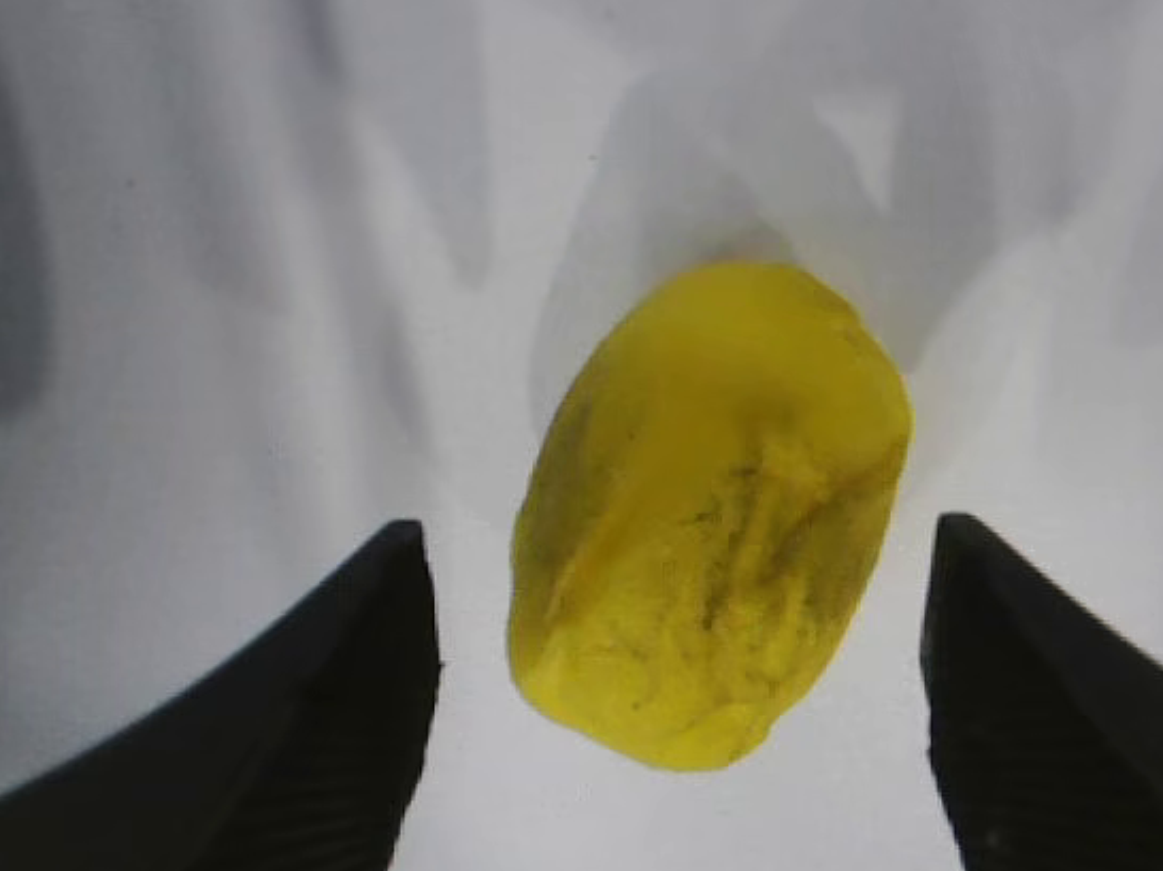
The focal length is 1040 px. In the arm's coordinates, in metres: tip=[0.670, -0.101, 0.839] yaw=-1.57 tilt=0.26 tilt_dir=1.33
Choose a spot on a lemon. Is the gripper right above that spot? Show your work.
Lemon: pixel (708, 516)
Going straight down, the gripper lands at: (682, 565)
Gap right in the picture ≈ 0.002 m
Gap up in the picture ≈ 0.006 m
Picture right, in the arm's axes = (cos(yaw), sin(yaw)) = (cos(-1.57), sin(-1.57)) = (0.001, -1.000)
Picture up, in the arm's axes = (-sin(yaw), cos(yaw)) = (1.000, 0.001)
Move = gap right * picture right + gap up * picture up = 0.002 * (0.001, -1.000) + 0.006 * (1.000, 0.001) = (0.006, -0.002) m
Goal = tip + move = (0.670, -0.101) + (0.006, -0.002) = (0.676, -0.103) m
Length of the move = sqrt(0.006^2 + (-0.002)^2) = 0.006 m
Lined up (within 0.02 m)? 0.006 < 0.02, so yes
